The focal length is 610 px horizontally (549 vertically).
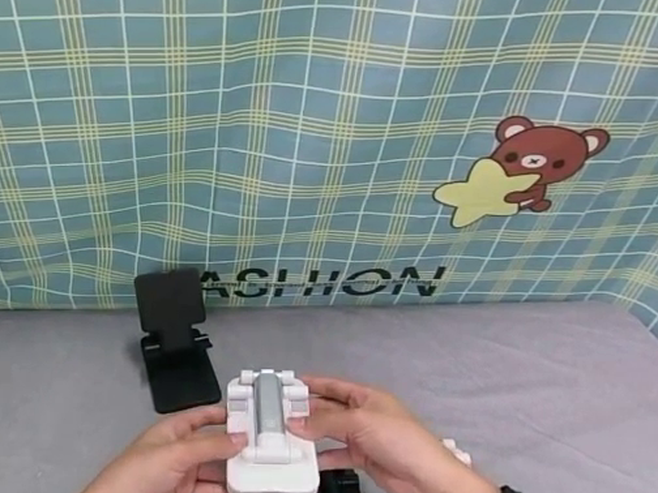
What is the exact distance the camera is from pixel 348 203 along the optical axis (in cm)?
63.3

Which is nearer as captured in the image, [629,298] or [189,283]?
[189,283]

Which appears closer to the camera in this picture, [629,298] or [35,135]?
[35,135]

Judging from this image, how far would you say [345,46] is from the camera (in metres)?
0.513

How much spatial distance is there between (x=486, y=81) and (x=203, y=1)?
10.13 inches

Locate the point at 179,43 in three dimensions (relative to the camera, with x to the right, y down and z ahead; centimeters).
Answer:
(-11.8, -17.9, 46.4)

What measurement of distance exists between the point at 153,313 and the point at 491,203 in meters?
0.367

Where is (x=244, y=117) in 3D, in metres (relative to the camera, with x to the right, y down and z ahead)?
(-0.077, -0.132, 0.555)

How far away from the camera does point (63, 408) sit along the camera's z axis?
605 mm

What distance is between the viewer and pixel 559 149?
2.038 ft

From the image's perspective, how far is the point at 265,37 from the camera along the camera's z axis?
49.4cm

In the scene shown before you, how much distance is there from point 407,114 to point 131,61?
24.6cm

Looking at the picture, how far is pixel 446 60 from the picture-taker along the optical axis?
0.520 m

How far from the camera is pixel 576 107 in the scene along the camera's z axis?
1.949 ft

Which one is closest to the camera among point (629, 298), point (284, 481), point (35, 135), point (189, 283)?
point (284, 481)

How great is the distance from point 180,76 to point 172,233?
0.212 metres

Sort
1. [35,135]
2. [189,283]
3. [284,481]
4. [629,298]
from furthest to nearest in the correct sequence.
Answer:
[629,298], [189,283], [35,135], [284,481]

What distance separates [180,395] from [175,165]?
272 millimetres

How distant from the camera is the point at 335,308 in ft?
2.568

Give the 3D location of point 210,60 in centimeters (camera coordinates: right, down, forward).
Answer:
(-9.6, -16.9, 48.7)

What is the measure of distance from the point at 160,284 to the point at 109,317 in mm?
179

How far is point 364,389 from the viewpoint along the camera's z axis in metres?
0.498

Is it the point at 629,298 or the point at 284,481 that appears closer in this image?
the point at 284,481
